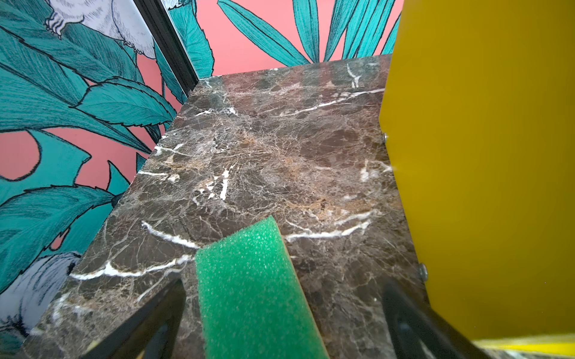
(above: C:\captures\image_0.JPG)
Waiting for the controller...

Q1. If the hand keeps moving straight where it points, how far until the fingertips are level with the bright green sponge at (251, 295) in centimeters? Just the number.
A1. 2.6

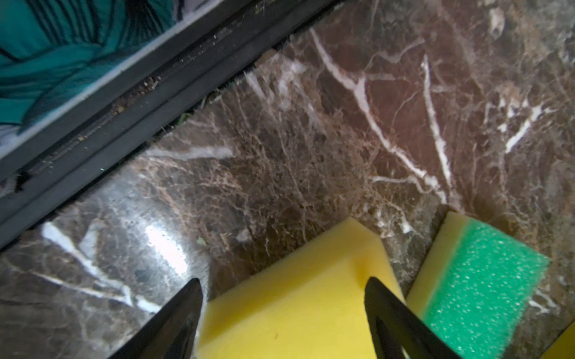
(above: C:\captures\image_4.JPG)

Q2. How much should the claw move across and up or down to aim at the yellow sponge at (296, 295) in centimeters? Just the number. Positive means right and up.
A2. (0.7, -0.1)

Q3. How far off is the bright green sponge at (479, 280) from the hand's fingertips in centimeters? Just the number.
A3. 12.6

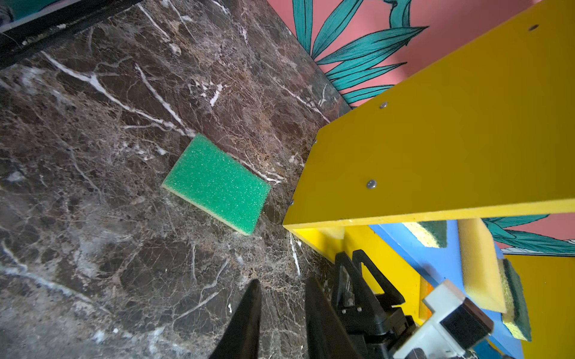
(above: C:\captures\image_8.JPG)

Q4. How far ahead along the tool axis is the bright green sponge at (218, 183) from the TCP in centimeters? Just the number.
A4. 14.8

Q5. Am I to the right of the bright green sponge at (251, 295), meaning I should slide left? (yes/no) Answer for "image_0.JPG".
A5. Yes.

